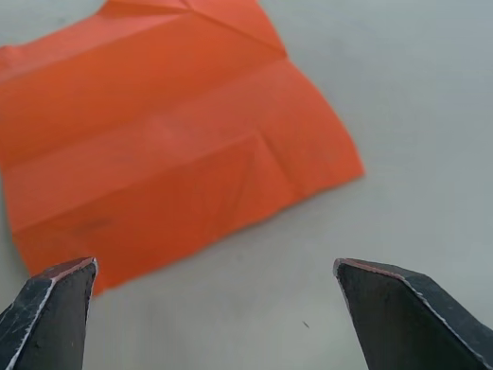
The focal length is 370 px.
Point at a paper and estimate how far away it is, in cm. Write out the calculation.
Location: (197, 146)
Edges: (3, 186), (298, 70)
Apparent size = sqrt((298 - 3)^2 + (186 - 70)^2) = 317 px
Actual size: about 15.2 cm
Distance from the camera = focal length * actual size / apparent size = 370 * 15.2 / 317 = 17.7 cm
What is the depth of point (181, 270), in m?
0.151
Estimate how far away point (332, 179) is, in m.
0.163
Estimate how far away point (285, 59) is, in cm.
19.0
